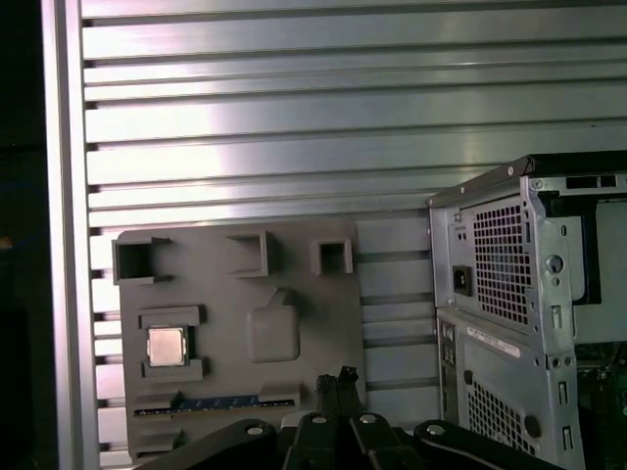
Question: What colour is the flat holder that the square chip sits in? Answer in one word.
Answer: Grey

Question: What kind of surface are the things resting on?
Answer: They are resting on a ridged, silver metal surface.

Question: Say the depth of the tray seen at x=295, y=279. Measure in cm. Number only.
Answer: 36

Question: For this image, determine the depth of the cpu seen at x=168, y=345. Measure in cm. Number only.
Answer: 34

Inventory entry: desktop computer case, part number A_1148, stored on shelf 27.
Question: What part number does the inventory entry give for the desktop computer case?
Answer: A_1148

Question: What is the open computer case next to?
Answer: The computer case is next to a grey holder with raised slots.

